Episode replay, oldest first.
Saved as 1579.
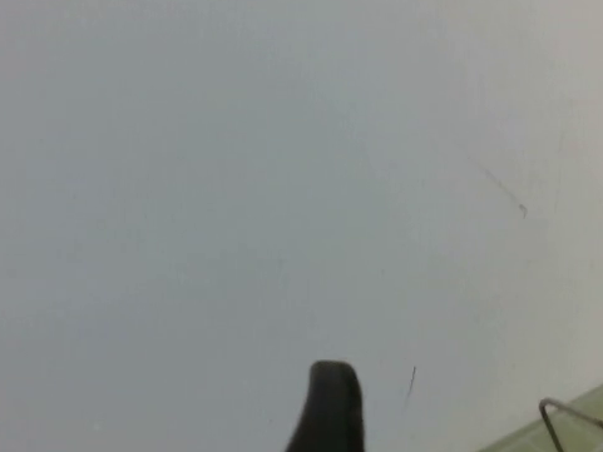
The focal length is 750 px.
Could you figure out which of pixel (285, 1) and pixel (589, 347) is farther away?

Pixel (589, 347)

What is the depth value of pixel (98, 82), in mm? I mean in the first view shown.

345 mm

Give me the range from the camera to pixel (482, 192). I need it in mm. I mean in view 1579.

527 mm

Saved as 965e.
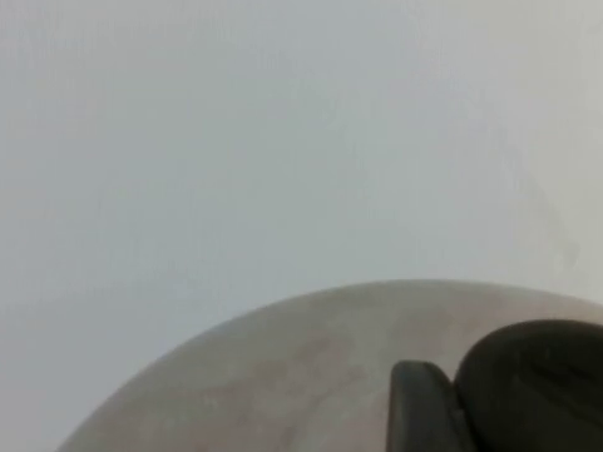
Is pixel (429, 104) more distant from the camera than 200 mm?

Yes

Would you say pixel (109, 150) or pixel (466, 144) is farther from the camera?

Pixel (466, 144)

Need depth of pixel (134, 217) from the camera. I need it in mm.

291 mm

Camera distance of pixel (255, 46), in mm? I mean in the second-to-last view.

391 mm

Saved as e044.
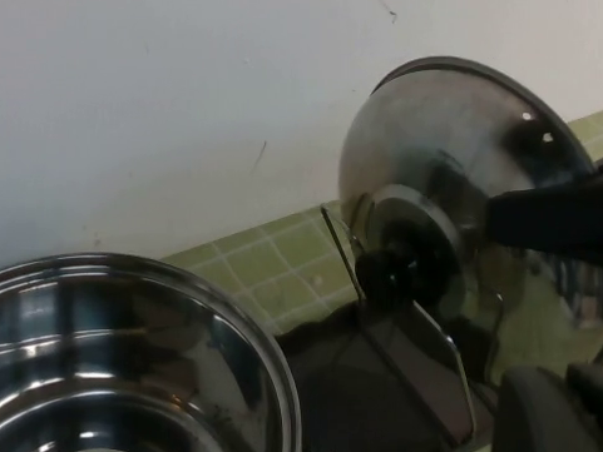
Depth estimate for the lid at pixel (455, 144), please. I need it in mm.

432 mm

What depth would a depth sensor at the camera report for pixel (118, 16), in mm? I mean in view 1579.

342 mm

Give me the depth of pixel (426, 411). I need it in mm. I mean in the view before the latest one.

95 mm

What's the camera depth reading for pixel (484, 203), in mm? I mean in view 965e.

398 mm

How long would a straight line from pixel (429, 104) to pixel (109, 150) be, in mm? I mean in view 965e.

158 mm

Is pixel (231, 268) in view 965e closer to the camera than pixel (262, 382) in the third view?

Yes

